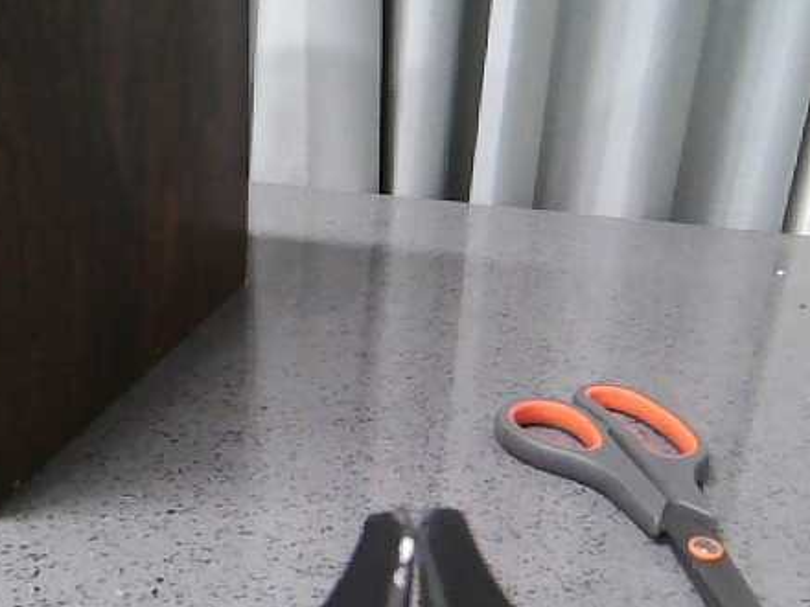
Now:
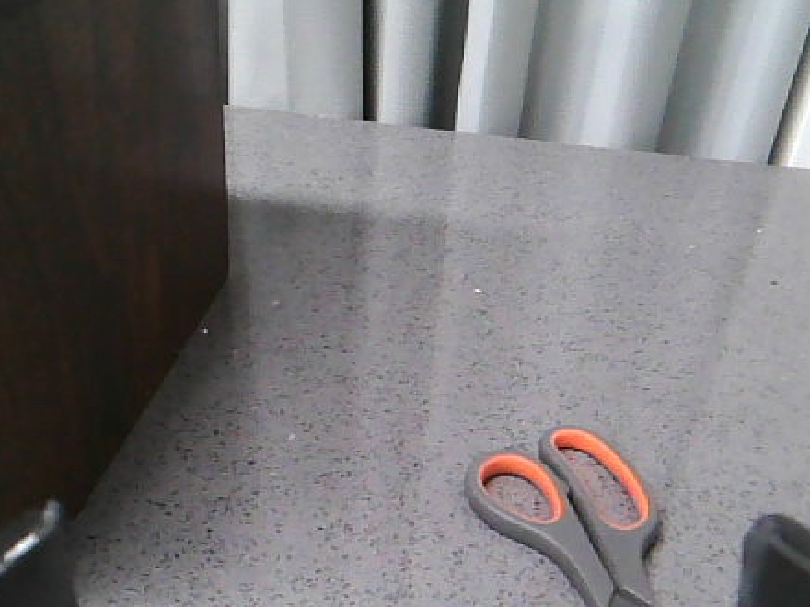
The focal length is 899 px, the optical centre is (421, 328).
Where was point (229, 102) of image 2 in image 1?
[250, 176]
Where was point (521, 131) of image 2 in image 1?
[535, 205]
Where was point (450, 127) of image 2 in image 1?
[464, 200]
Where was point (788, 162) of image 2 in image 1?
[801, 231]
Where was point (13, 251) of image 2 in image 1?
[38, 82]
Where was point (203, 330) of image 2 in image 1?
[217, 317]
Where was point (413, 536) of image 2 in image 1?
[440, 466]
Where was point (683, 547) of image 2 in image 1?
[739, 485]
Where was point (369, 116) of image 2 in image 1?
[385, 192]
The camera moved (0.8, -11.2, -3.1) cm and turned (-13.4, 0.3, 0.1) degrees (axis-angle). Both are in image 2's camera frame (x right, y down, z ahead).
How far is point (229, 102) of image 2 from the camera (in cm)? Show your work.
In image 1: (250, 176)
Lens distortion: small
Corrected for the turn = (250, 176) rotated by (13.4, -0.3, -0.1) degrees = (232, -53)
Disparity in y = -53 - 102 = -155 px
Pixels from centre = -53 - 328 = -381 px
Depth = (focal length × move down - pixels from centre × move ahead) / disparity = (899 × (-11.2) - (-381) × (-3.1)) / (-155) = (-10068.8 - 1181.1) / (-155) = -11249.9 / (-155) = 72.6 cm
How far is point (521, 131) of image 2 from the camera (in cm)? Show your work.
In image 1: (535, 205)
Lens distortion: small
Corrected for the turn = (535, 205) rotated by (13.4, -0.3, -0.1) degrees = (537, -21)
Disparity in y = -21 - 131 = -152 px
Pixels from centre = -21 - 328 = -349 px
Depth = (focal length × move down - pixels from centre × move ahead) / disparity = (899 × (-11.2) - (-349) × (-3.1)) / (-152) = (-10068.8 - 1081.9) / (-152) = -11150.7 / (-152) = 73.4 cm
